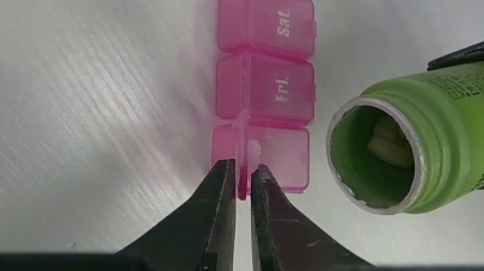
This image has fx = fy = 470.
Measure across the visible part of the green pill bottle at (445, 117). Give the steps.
Actual size ≈ 4.6 cm
Edge pixels: (436, 71), (462, 195)
Apparent size = √((462 - 436)² + (195 - 71)²) = 127 px
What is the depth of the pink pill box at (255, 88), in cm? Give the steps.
Actual size ≈ 4.2 cm
Edge pixels: (216, 87), (314, 91)
Apparent size = √((314 - 216)² + (91 - 87)²) = 98 px
Depth = focal length · actual size / apparent size = 470 · 4.2 / 98 = 20.1 cm
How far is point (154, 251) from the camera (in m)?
0.080
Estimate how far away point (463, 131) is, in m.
0.151
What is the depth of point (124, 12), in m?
0.175
